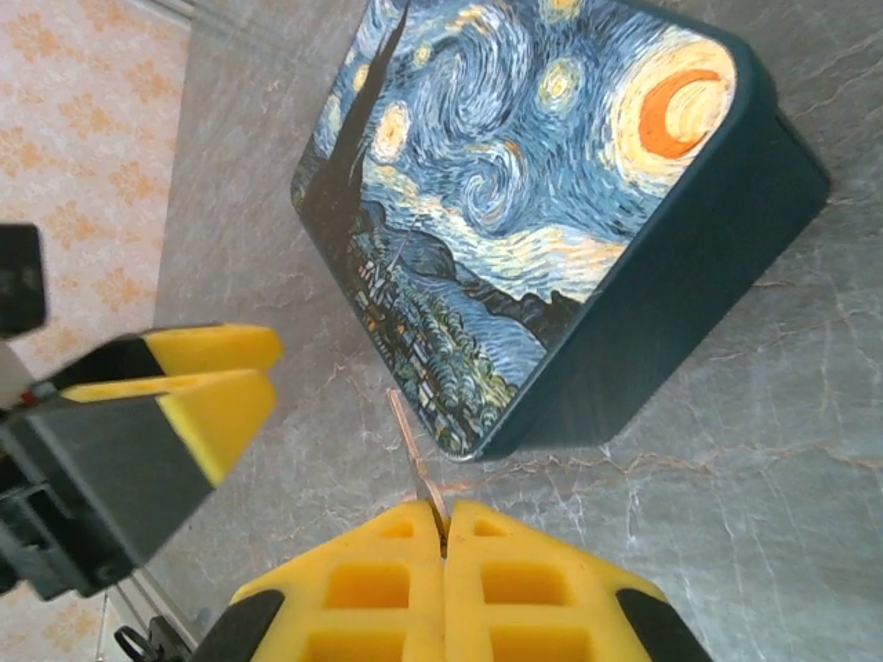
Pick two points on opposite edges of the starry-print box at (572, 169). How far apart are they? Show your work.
Physical size ≈ 14.5 cm
Opposite edges: (352, 302), (756, 60)
Apparent size = √((756 - 352)² + (302 - 60)²) = 471 px
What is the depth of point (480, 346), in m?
0.15
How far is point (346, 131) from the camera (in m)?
0.22
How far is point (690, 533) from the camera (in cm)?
17.8
